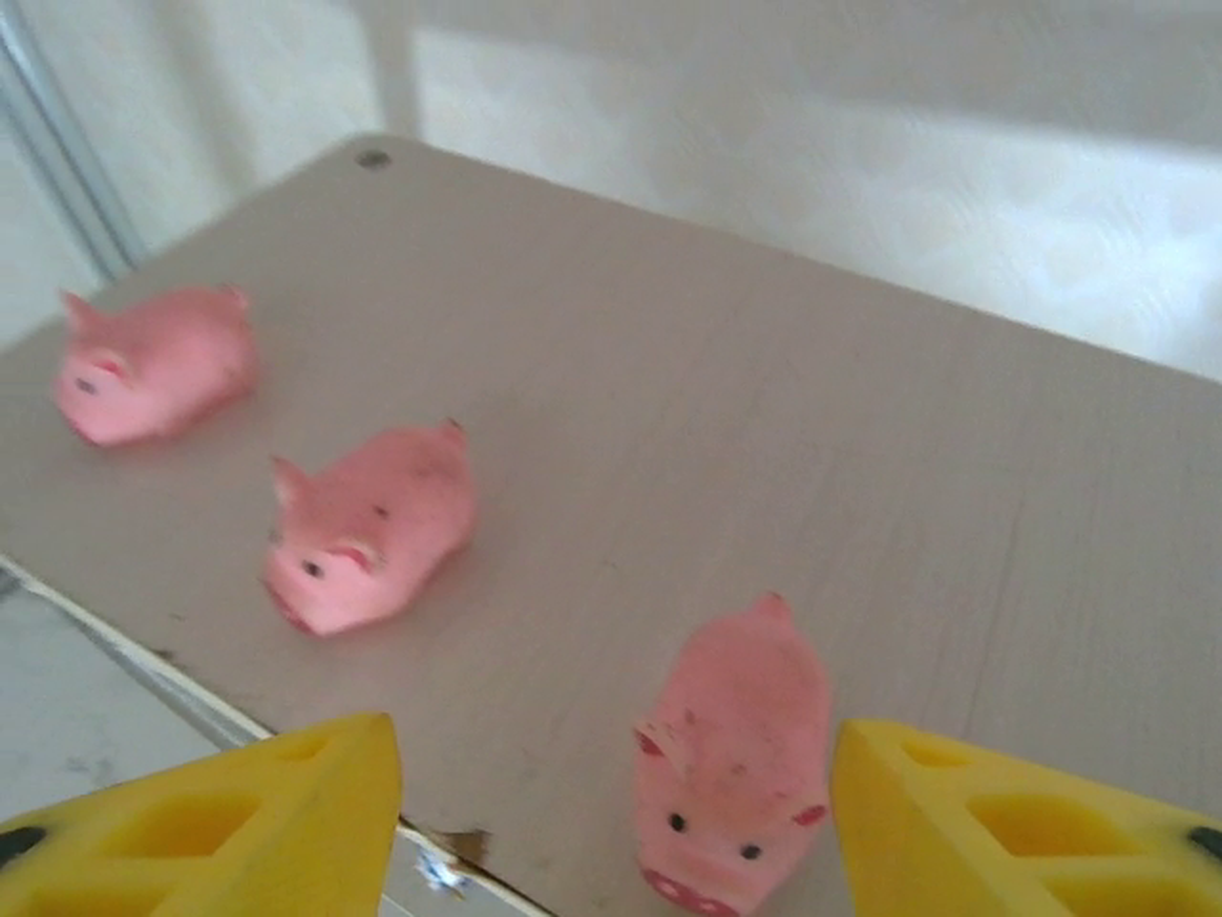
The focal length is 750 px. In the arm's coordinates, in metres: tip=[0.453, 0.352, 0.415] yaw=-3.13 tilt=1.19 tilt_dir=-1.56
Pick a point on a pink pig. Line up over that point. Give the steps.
Pink pig: at (736, 755)
Going straight down, the gripper lands at: (612, 865)
Error right in the image ≈ 0.019 m
Error up in the image ≈ 0.010 m
Image right, in the arm's axes = (cos(yaw), sin(yaw)) = (cos(-3.13), sin(-3.13)) = (-1.000, -0.012)
Image up, in the arm's axes = (-sin(yaw), cos(yaw)) = (0.012, -1.000)
Move = error right * image right + error up * image up = 0.019 * (-1.000, -0.012) + 0.010 * (0.012, -1.000) = (-0.019, -0.010) m
Target = tip + move = (0.453, 0.352) + (-0.019, -0.010) = (0.434, 0.342) m
Length of the move = sqrt((-0.019)^2 + (-0.010)^2) = 0.021 m
Lined up already (within 0.02 m)? 0.021 >= 0.02, so no
